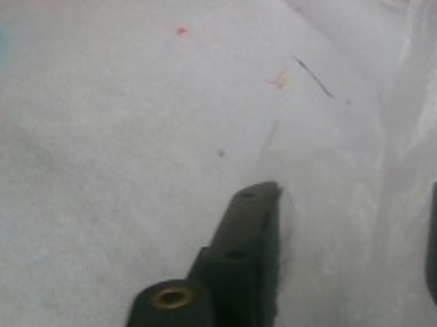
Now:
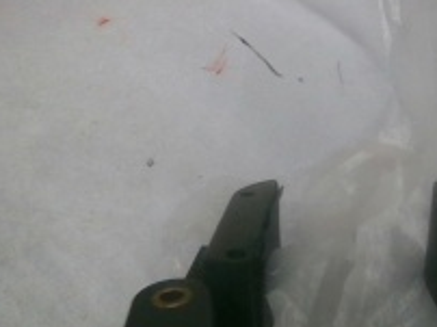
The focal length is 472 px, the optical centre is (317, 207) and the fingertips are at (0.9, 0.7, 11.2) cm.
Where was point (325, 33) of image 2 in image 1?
[370, 67]
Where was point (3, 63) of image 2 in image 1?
[93, 54]
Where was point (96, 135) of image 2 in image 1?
[174, 124]
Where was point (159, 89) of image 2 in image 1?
[229, 94]
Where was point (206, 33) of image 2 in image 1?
[270, 53]
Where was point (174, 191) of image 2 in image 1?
[241, 179]
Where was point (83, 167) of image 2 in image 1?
[163, 150]
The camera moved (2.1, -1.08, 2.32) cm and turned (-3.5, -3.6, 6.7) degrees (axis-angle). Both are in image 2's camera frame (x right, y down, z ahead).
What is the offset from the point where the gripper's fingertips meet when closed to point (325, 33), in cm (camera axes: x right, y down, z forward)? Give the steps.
Match in image 1: (370, 67)
Lens distortion: small
Without the rotation = (370, 67) rotated by (3.5, 3.6, -6.7) degrees = (383, 27)
Parallax in x = 383 - 325 = 58 px
Pixels from centre = 383 - 317 = 66 px
Depth = (focal length * move right - pixels from centre * move ahead) / parallax = (472 * 2.1 - 66 * 2.32) / 58 = (991.2 - 153.12) / 58 = 838.08 / 58 = 14.4 cm
Right of the camera = (x - centre x) * depth / focal length = (325 - 317) * 14.4 / 472 = 0.2 cm
Down from the camera = (y - centre y) * depth / focal length = (33 - 207) * 14.4 / 472 = -5.3 cm
From the fingertips = (right, down, depth) - fingertips = (0.2, -5.3, 14.4) - (0.9, 0.7, 11.2) = (-0.7, -6.0, 3.2) cm
Would the fingertips close on that exact spot? no
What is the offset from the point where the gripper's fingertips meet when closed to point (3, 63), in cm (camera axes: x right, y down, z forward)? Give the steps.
Match in image 1: (93, 54)
Lens distortion: small
Without the rotation = (93, 54) rotated by (3.5, 3.6, -6.7) degrees = (107, 52)
Parallax in x = 107 - 3 = 104 px
Pixels from centre = 107 - 317 = -210 px
Depth = (focal length * move right - pixels from centre * move ahead) / parallax = (472 * 2.1 - (-210) * 2.32) / 104 = (991.2 - (-487.2)) / 104 = 1478.4 / 104 = 14.2 cm
Right of the camera = (x - centre x) * depth / focal length = (3 - 317) * 14.2 / 472 = -9.4 cm
Down from the camera = (y - centre y) * depth / focal length = (63 - 207) * 14.2 / 472 = -4.3 cm
From the fingertips = (right, down, depth) - fingertips = (-9.4, -4.3, 14.2) - (0.9, 0.7, 11.2) = (-10.3, -5.0, 3.0) cm
Would the fingertips close on that exact spot? no
